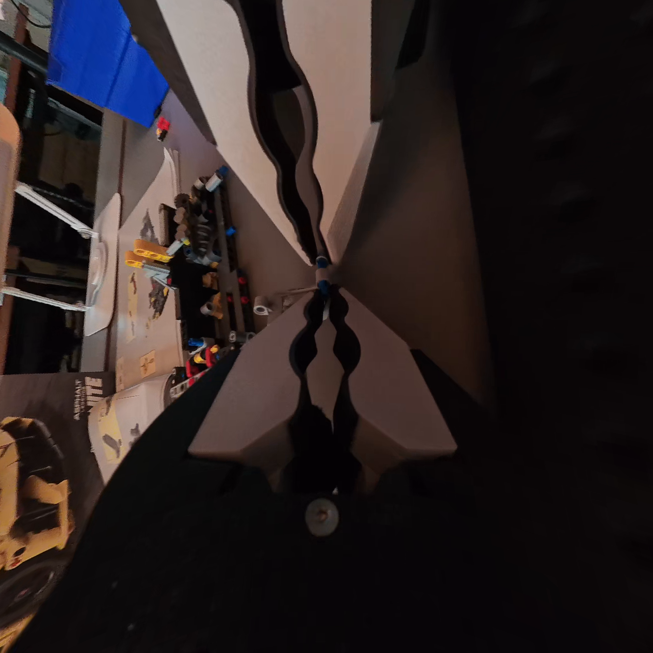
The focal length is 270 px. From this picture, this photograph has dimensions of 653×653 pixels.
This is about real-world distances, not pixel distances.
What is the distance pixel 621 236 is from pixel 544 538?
0.076 meters

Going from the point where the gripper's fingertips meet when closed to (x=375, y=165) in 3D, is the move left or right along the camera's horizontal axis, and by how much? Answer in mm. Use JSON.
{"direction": "right", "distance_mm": 26}

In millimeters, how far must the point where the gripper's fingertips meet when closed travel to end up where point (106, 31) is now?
401

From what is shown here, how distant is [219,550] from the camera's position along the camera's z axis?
0.149 ft

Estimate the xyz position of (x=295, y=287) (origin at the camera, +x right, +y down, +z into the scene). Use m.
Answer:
(-0.020, -0.025, 0.176)

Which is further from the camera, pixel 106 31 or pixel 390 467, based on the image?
pixel 106 31

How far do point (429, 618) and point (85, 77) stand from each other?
0.518 meters

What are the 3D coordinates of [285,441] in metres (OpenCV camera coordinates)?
(-0.010, 0.029, 0.068)

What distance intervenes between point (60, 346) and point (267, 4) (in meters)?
2.202

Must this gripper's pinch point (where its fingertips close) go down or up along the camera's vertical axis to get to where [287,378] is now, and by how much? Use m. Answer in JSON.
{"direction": "down", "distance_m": 0.030}

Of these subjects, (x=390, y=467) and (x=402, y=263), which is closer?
(x=390, y=467)

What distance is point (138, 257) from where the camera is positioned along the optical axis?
7.52 inches

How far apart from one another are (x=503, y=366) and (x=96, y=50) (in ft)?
1.600

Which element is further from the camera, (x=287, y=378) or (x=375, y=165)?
(x=375, y=165)

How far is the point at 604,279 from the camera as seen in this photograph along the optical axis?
0.241 ft

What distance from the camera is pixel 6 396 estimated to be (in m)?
0.298

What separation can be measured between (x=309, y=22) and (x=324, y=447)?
0.540ft

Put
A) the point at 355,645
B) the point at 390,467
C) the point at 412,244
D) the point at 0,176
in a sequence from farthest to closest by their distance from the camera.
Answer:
the point at 0,176
the point at 412,244
the point at 390,467
the point at 355,645

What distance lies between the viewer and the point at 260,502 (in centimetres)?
5.2

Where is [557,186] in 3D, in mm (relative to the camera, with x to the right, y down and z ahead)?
(69, -42, 82)

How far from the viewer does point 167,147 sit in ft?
1.113

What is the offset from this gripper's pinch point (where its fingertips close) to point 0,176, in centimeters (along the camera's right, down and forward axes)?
(-39.1, -16.6, 17.6)

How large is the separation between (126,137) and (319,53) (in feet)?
1.831

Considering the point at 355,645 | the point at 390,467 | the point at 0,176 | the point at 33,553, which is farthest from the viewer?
the point at 0,176

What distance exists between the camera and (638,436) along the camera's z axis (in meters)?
0.067

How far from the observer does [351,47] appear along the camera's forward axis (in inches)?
3.07

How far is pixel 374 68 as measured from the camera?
0.080 m
